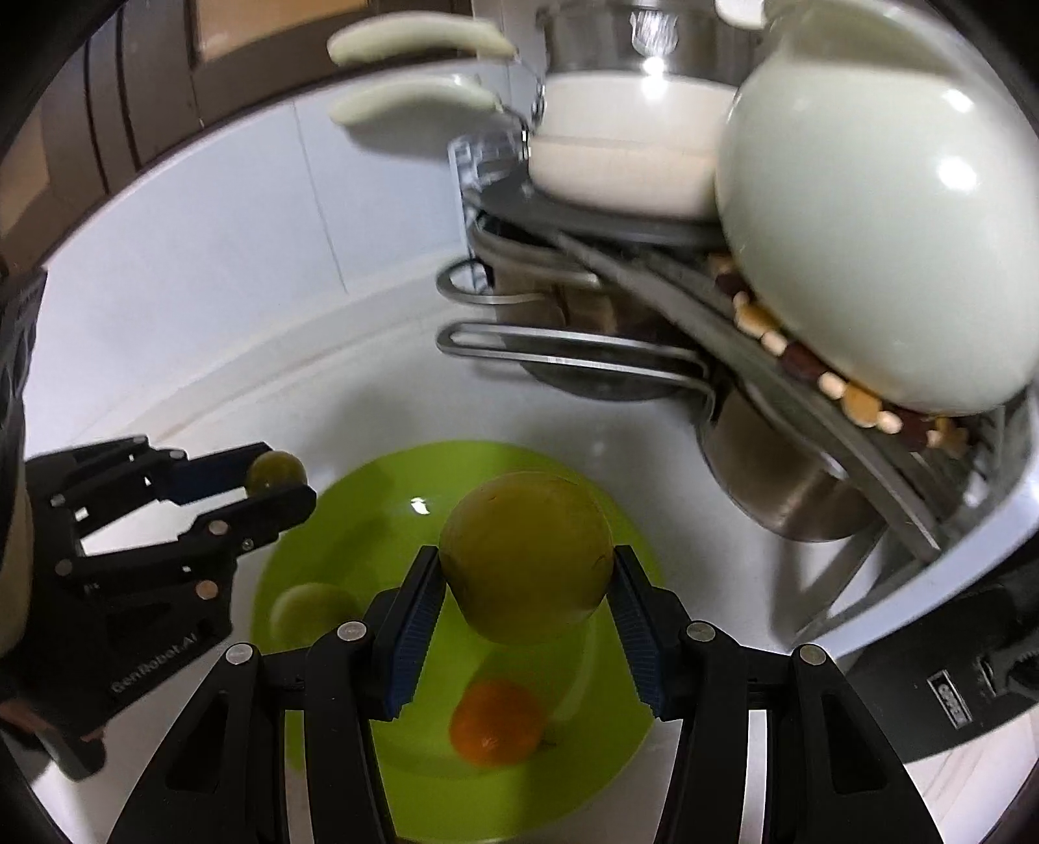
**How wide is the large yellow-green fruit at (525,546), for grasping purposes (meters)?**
0.045 meters

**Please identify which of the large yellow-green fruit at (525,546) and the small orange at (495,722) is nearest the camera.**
the large yellow-green fruit

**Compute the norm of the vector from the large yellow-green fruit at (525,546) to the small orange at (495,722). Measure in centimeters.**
8.9 centimeters

